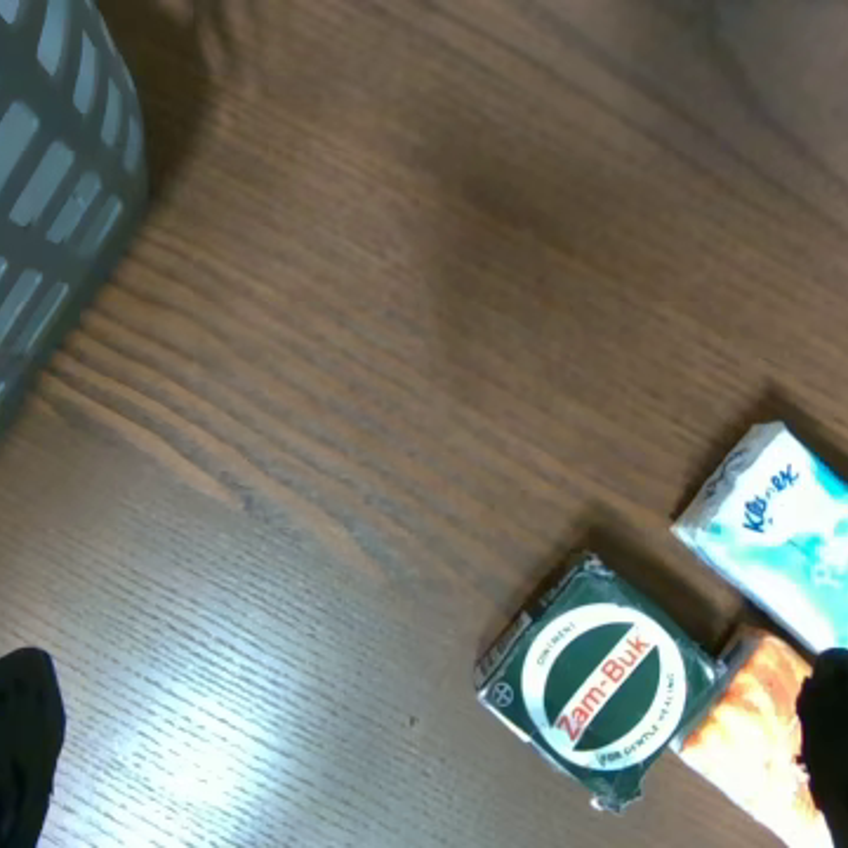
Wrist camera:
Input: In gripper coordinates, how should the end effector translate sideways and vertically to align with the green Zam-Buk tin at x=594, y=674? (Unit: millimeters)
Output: You'd move 58 millimeters right and 119 millimeters down.
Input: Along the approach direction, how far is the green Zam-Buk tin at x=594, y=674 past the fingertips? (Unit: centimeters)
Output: Still 12.6 centimeters.
